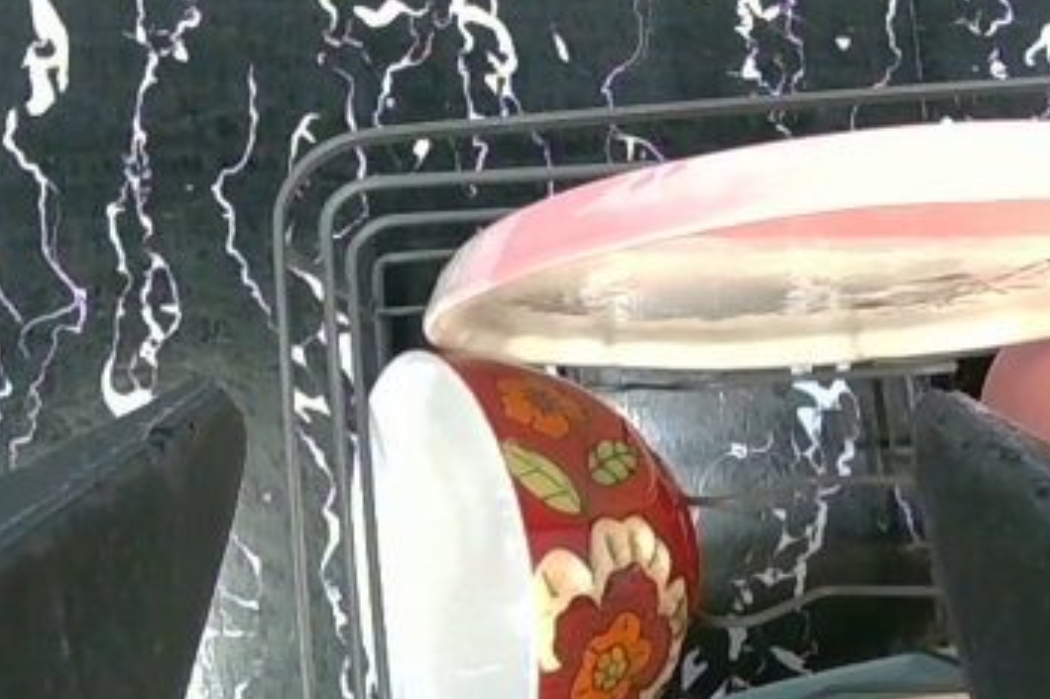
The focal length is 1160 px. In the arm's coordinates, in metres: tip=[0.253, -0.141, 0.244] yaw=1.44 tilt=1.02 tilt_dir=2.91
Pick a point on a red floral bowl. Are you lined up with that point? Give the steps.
Red floral bowl: at (569, 584)
Where the gripper would land if lowered vertically: (501, 418)
Gap right in the picture ≈ 0.015 m
Gap up in the picture ≈ -0.034 m
Picture right, in the arm's axes = (cos(yaw), sin(yaw)) = (cos(1.44), sin(1.44)) = (0.130, 0.991)
Picture up, in the arm's axes = (-sin(yaw), cos(yaw)) = (-0.991, 0.130)
Move = gap right × picture right + gap up × picture up = 0.015 × (0.130, 0.991) + (-0.034) × (-0.991, 0.130) = (0.036, 0.010) m
Goal = tip + move = (0.253, -0.141) + (0.036, 0.010) = (0.289, -0.131) m
Distance to move = √(0.036² + 0.010²) = 0.037 m
Lined up (within 0.02 m)? 0.037 ≥ 0.02, so no
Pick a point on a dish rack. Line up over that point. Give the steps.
Dish rack: at (319, 313)
Where the gripper would land if lowered vertically: (501, 418)
Gap right in the picture ≈ -0.049 m
Gap up in the picture ≈ 0.034 m
Picture right, in the arm's axes = (cos(yaw), sin(yaw)) = (cos(1.44), sin(1.44)) = (0.130, 0.991)
Picture up, in the arm's axes = (-sin(yaw), cos(yaw)) = (-0.991, 0.130)
Move = gap right × picture right + gap up × picture up = -0.049 × (0.130, 0.991) + 0.034 × (-0.991, 0.130) = (-0.040, -0.044) m
Goal = tip + move = (0.253, -0.141) + (-0.040, -0.044) = (0.213, -0.185) m
Distance to move = √((-0.040)² + (-0.044)²) = 0.059 m
Already lined up (within 0.02 m)? 0.059 ≥ 0.02, so no
